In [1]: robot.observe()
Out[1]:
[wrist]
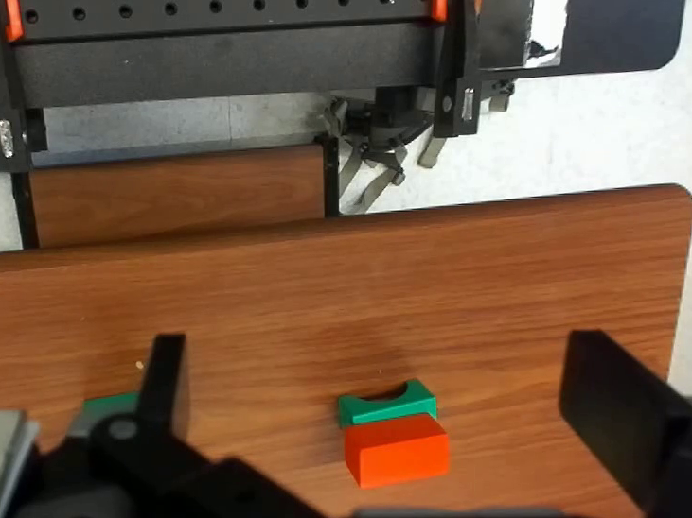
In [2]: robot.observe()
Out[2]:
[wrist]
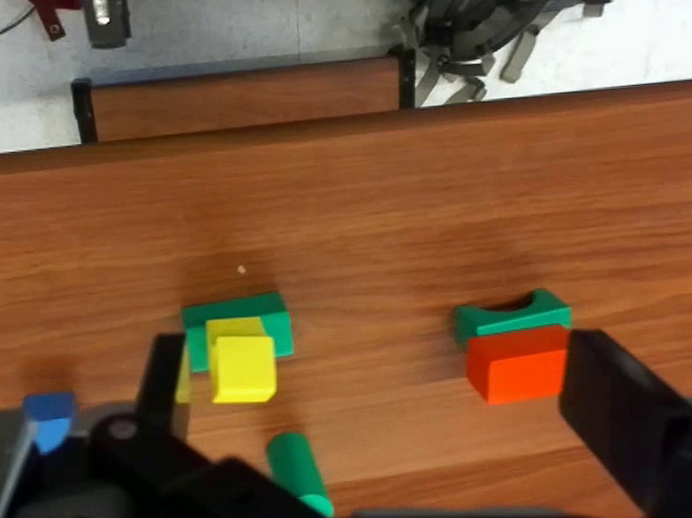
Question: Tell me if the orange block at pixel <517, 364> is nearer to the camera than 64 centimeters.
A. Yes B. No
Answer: A.

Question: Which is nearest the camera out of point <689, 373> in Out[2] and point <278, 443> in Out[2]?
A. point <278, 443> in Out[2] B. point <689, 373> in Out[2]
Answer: A.

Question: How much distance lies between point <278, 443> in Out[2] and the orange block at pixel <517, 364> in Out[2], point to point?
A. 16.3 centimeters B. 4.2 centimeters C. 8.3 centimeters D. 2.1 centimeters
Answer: A.

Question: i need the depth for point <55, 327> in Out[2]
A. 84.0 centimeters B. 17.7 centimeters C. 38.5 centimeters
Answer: C.

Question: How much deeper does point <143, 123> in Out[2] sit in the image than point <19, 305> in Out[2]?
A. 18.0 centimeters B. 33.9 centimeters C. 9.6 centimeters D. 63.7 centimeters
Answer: D.

